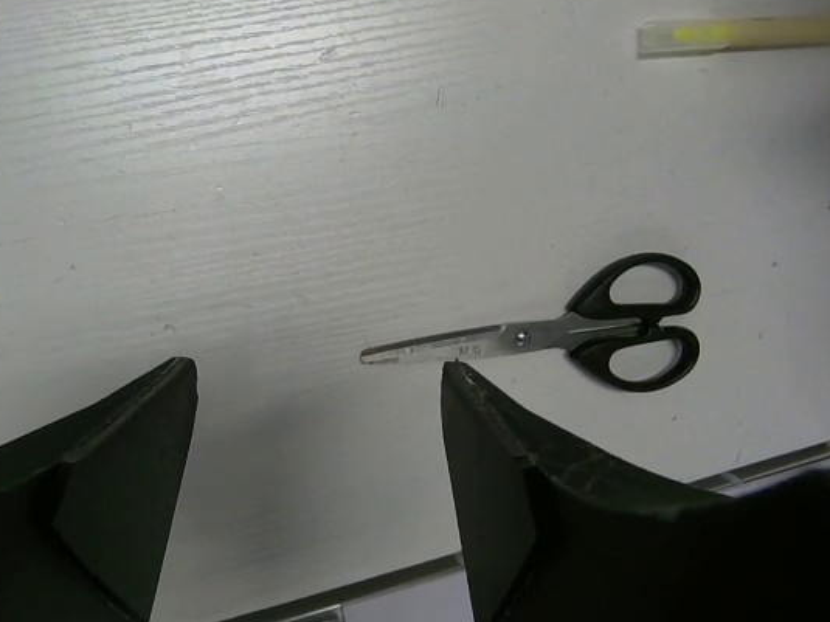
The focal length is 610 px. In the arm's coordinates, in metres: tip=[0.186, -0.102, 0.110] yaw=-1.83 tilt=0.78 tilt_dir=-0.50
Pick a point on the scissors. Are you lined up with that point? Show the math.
Scissors: pixel (599, 326)
Going straight down, the gripper lands at: (269, 314)
Error right in the picture: about 0.147 m
Error up in the picture: about -0.010 m
Picture right, in the arm's axes = (cos(yaw), sin(yaw)) = (cos(-1.83), sin(-1.83)) = (-0.256, -0.967)
Picture up, in the arm's axes = (-sin(yaw), cos(yaw)) = (0.967, -0.256)
Move = error right * picture right + error up * picture up = 0.147 * (-0.256, -0.967) + (-0.010) * (0.967, -0.256) = (-0.047, -0.140) m
New position = tip + move = (0.186, -0.102) + (-0.047, -0.140) = (0.139, -0.242) m
Length of the move = sqrt((-0.047)^2 + (-0.140)^2) = 0.148 m
Lined up (within 0.02 m)? 0.148 >= 0.02, so no
